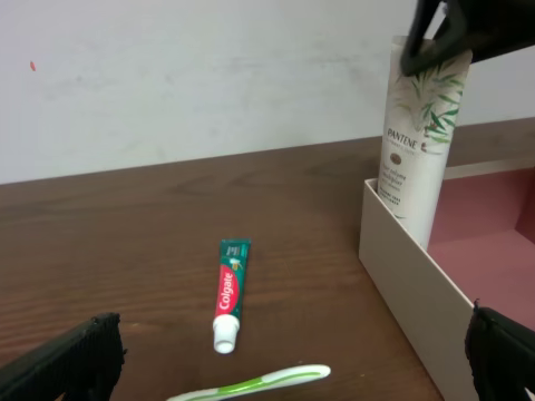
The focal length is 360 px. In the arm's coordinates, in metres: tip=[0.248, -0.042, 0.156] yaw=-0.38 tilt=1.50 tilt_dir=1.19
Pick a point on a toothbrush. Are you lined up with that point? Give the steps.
Toothbrush: pixel (304, 373)
Spot straight below the gripper: below the image
Error right in the image ≈ 0.011 m
Error up in the image ≈ 0.097 m
Image right, in the arm's axes = (cos(yaw), sin(yaw)) = (cos(-0.38), sin(-0.38)) = (0.929, -0.371)
Image up, in the arm's axes = (-sin(yaw), cos(yaw)) = (0.371, 0.929)
Move = error right × image right + error up × image up = 0.011 × (0.929, -0.371) + 0.097 × (0.371, 0.929) = (0.046, 0.086) m
Goal = tip + move = (0.248, -0.042) + (0.046, 0.086) = (0.294, 0.044) m
Distance to move = √(0.046² + 0.086²) = 0.098 m
Lined up (within 0.02 m)? 0.098 ≥ 0.02, so no
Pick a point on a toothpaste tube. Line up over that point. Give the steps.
Toothpaste tube: pixel (233, 246)
Spot straight below the gripper: below the image
Error right in the image ≈ -0.061 m
Error up in the image ≈ 0.246 m
Image right, in the arm's axes = (cos(yaw), sin(yaw)) = (cos(-0.38), sin(-0.38)) = (0.929, -0.371)
Image up, in the arm's axes = (-sin(yaw), cos(yaw)) = (0.371, 0.929)
Move = error right × image right + error up × image up = -0.061 × (0.929, -0.371) + 0.246 × (0.371, 0.929) = (0.035, 0.251) m
Goal = tip + move = (0.248, -0.042) + (0.035, 0.251) = (0.283, 0.209) m
Distance to move = √(0.035² + 0.251²) = 0.253 m
Lined up before moving (within 0.02 m)? 0.253 ≥ 0.02, so no
